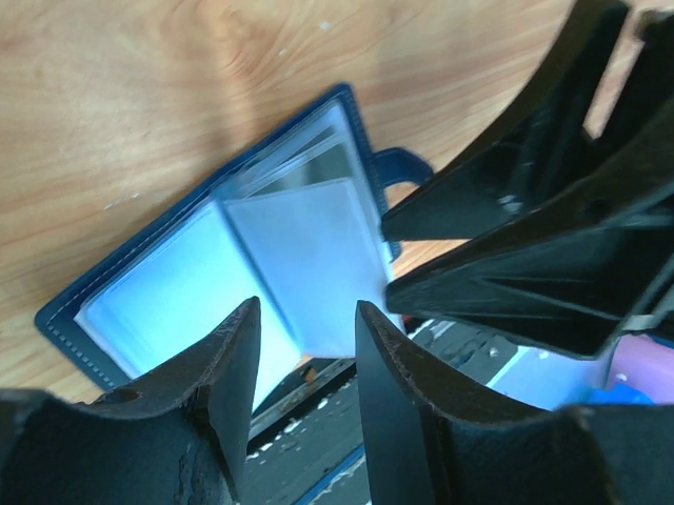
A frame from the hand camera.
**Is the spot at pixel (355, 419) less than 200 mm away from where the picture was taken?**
no

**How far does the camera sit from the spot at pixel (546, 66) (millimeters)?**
176 mm

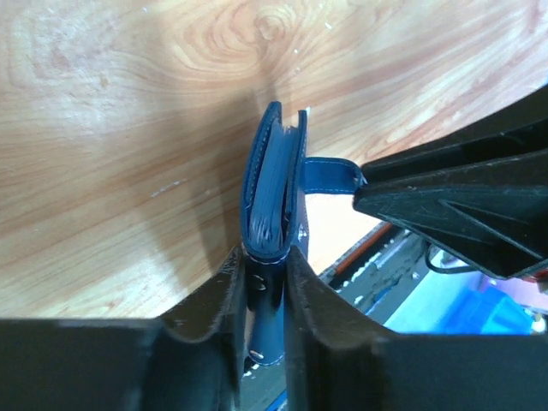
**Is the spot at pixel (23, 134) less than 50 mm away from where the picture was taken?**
no

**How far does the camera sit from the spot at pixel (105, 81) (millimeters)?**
117 mm

